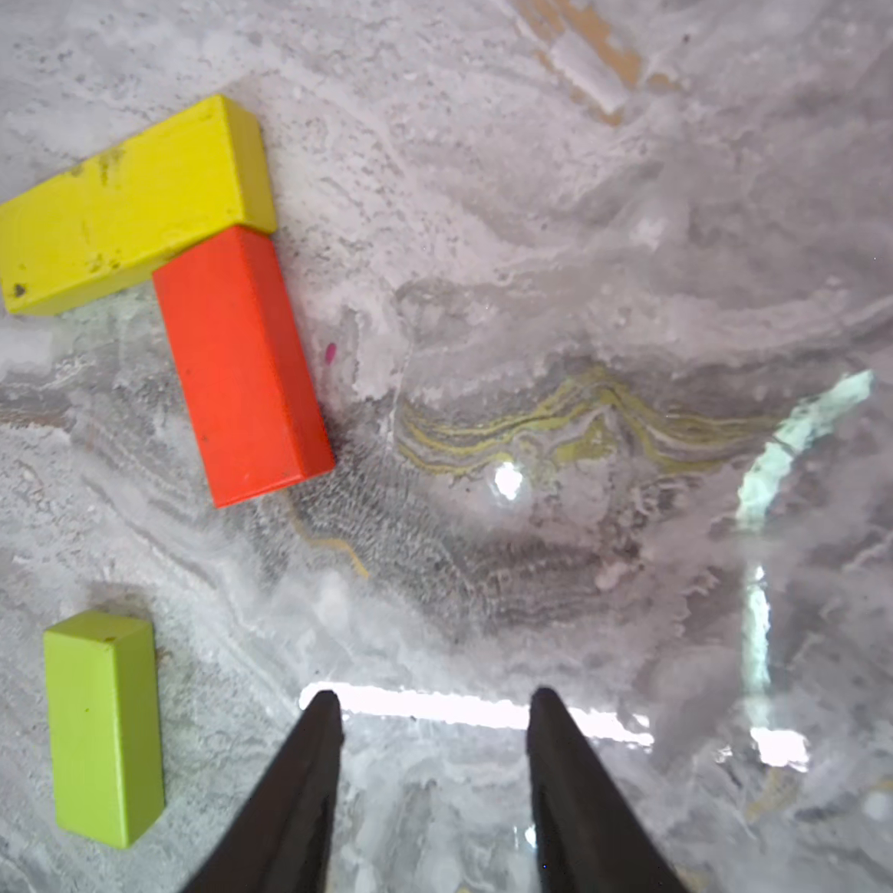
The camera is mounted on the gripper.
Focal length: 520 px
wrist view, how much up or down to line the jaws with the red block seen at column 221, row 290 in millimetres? 59 millimetres up
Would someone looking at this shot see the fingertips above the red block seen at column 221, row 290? No
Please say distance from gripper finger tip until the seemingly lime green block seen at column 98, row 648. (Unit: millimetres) Approx. 112 millimetres
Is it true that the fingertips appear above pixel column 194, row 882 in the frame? Yes
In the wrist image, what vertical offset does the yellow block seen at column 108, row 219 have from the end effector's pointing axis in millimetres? 72 millimetres up
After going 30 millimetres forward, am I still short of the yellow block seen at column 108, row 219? Yes
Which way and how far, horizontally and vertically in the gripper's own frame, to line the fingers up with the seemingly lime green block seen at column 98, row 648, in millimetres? 97 millimetres left, 33 millimetres down
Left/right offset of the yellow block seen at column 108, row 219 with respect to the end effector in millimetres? 86 millimetres left
